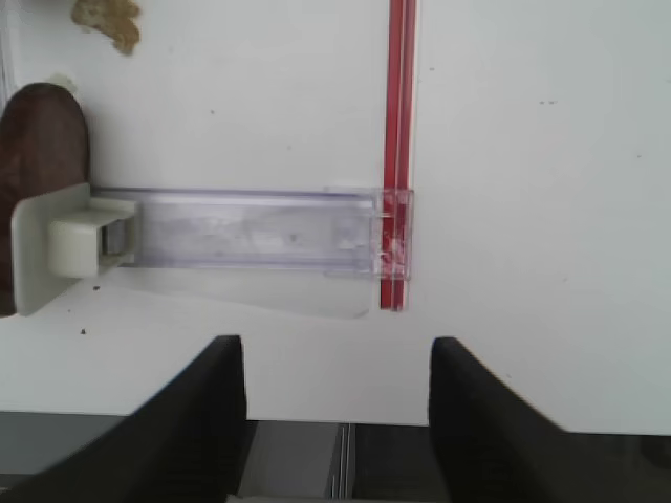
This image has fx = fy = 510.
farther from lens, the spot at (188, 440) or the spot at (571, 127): spot at (571, 127)
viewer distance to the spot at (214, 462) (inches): 4
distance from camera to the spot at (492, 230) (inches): 8
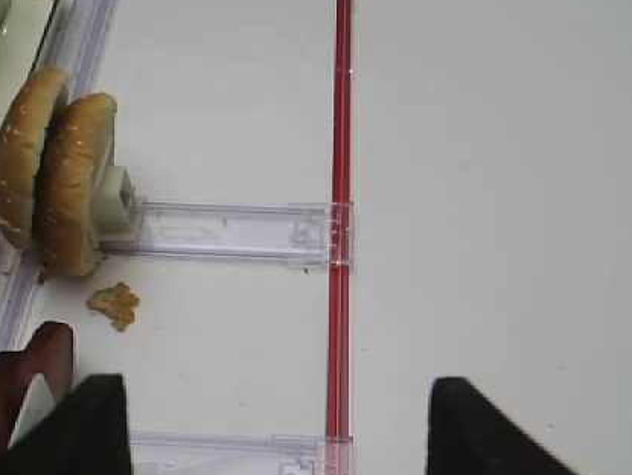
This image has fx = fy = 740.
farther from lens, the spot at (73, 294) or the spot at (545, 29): spot at (545, 29)
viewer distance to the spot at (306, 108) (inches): 18
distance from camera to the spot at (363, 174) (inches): 17
